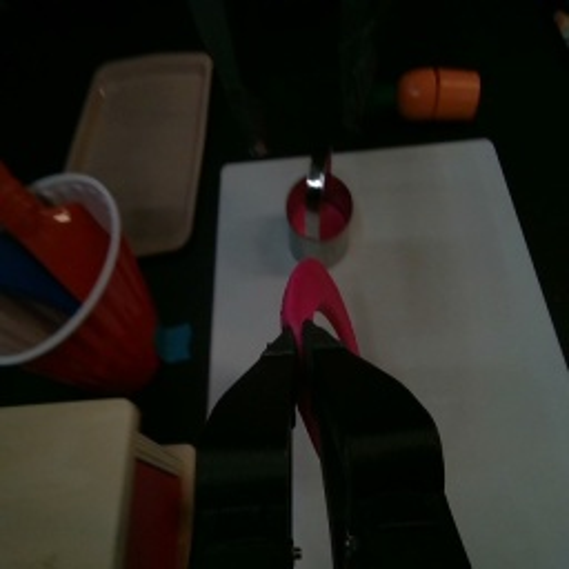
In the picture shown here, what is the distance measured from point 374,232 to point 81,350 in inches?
9.71

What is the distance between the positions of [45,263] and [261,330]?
160 millimetres

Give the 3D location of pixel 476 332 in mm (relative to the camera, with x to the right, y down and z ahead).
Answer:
(154, 28, 277)

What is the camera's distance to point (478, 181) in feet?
1.10

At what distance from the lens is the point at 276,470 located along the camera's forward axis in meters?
0.07

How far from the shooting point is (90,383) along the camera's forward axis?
254 millimetres

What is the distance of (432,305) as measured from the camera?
289 mm

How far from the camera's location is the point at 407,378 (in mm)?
270

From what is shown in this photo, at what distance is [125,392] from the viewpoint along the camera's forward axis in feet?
0.93

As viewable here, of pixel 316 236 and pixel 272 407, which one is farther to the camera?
pixel 316 236

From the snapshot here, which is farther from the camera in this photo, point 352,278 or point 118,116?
point 118,116

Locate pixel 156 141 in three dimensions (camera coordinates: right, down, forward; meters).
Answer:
(-0.147, -0.125, 0.398)

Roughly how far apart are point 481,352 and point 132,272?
0.27 m

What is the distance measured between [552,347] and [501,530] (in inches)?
4.54

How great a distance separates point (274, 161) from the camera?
1.213 ft

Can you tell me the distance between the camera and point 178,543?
24.5 centimetres

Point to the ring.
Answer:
(310, 307)

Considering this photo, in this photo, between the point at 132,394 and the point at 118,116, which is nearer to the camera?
the point at 132,394
